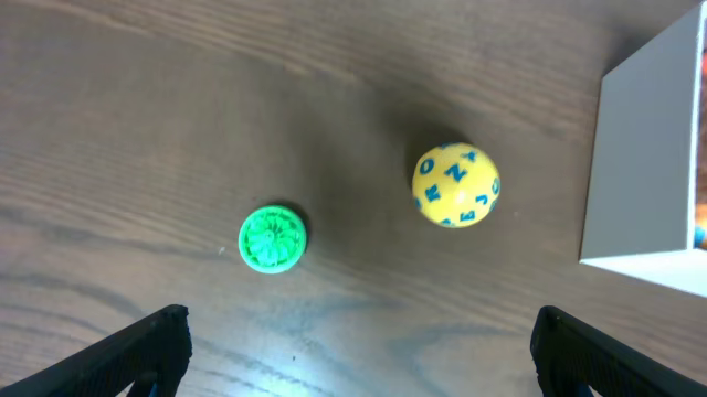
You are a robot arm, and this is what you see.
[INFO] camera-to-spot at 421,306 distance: 294 millimeters.
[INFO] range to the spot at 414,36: 349 millimeters.
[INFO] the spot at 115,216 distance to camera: 298 millimeters.
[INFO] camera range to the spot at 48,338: 276 millimeters.
